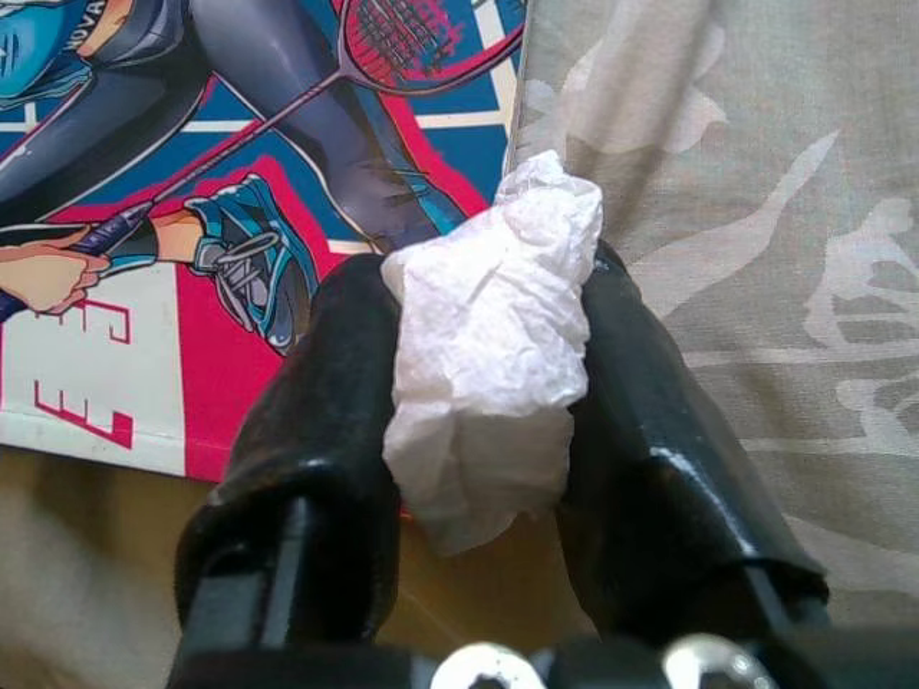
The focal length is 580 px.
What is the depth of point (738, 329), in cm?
10.1
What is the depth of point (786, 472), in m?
0.097
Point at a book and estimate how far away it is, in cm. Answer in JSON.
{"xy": [141, 350], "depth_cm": 11.7}
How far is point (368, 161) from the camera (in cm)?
11.0
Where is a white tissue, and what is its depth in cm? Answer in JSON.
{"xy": [493, 329], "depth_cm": 6.0}
